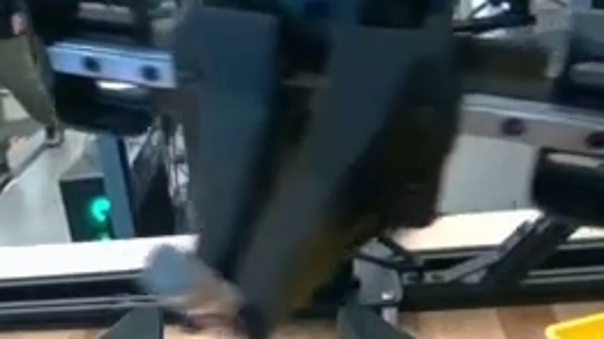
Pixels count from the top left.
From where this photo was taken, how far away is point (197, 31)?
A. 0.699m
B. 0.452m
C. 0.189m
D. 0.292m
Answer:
C
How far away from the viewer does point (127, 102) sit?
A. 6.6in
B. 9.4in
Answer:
B
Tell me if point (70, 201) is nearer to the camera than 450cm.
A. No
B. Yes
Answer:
B
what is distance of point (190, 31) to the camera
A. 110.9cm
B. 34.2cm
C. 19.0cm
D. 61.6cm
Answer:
C
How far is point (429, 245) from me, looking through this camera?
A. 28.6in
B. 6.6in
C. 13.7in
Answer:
A
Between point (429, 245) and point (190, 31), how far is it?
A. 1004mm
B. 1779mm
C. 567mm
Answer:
C
